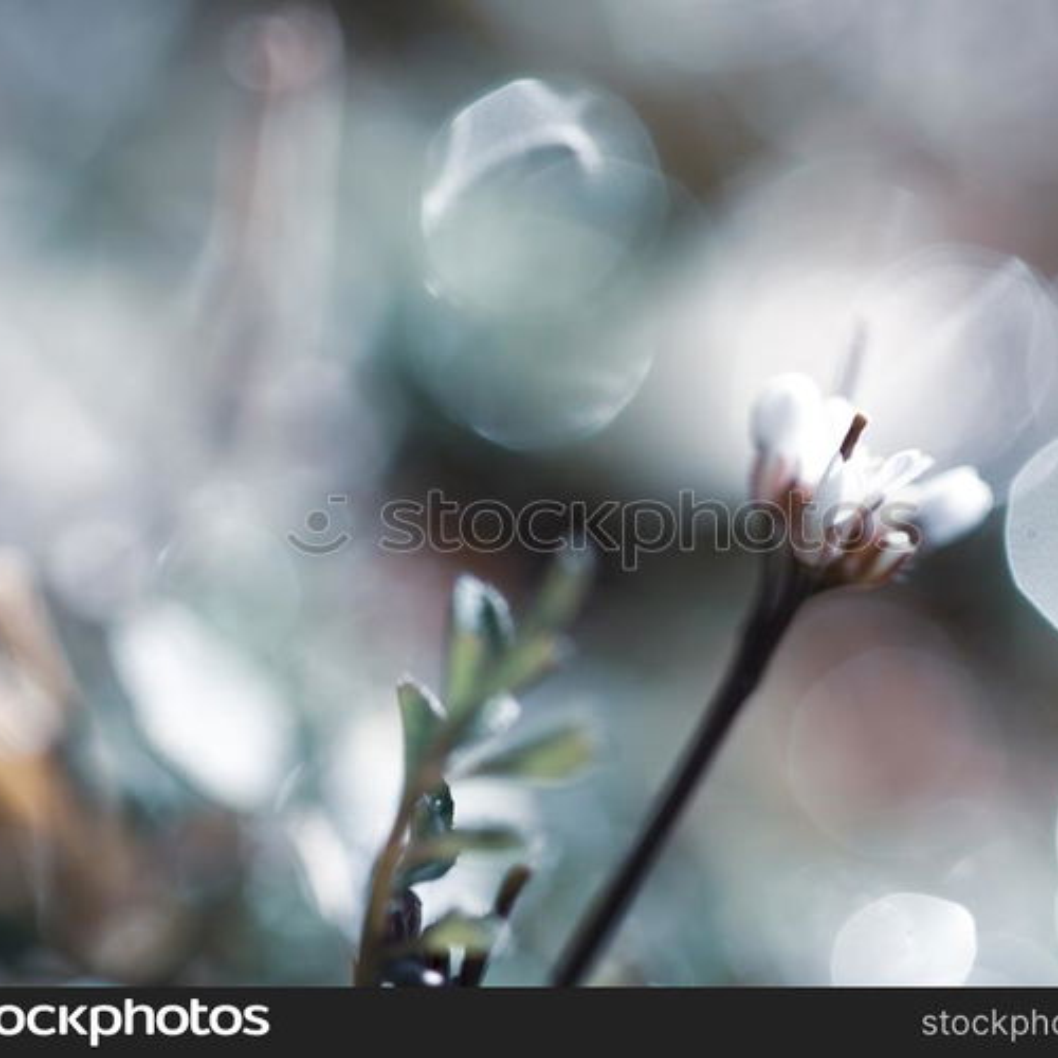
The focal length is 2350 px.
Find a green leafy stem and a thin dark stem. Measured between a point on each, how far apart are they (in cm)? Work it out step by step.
Green leafy stem: pixel (468, 754), depth ≈ 7.9 cm
Thin dark stem: pixel (688, 764), depth ≈ 7.8 cm
Offset across the image ≈ 0.7 cm
Depth offset = 7.9 − 7.8 = 0.1 cm
Straight-line distance = √(offset across the image² + depth offset²) = √(0.7² + 0.1²) = 0.7 cm
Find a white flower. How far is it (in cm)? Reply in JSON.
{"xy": [853, 485], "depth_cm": 7.9}
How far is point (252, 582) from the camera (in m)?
0.109
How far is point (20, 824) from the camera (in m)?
0.101
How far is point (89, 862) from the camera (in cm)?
9.8
